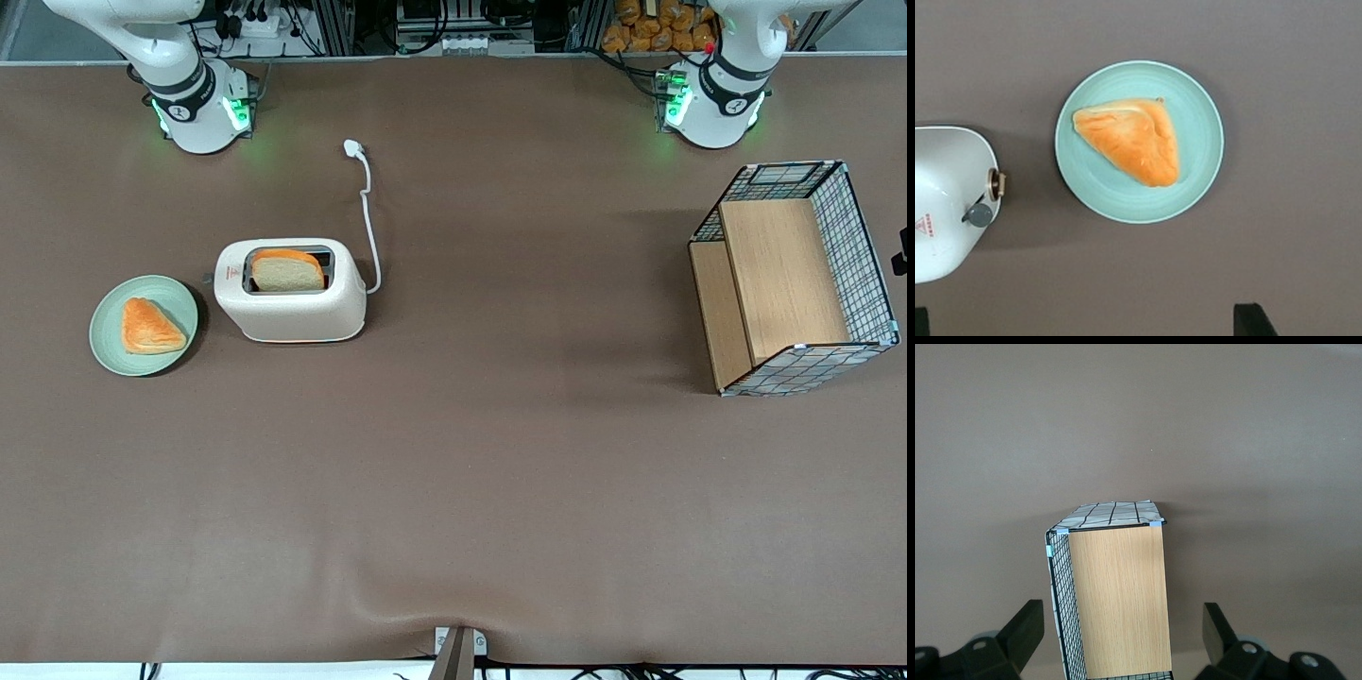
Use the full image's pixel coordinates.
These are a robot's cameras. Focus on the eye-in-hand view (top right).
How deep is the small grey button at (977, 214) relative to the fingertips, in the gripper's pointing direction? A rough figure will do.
Around 34 cm.

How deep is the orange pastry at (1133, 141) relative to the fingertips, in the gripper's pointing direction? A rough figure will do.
Around 43 cm.

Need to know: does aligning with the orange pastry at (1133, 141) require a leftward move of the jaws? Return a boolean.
False

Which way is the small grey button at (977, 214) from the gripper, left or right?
Left.

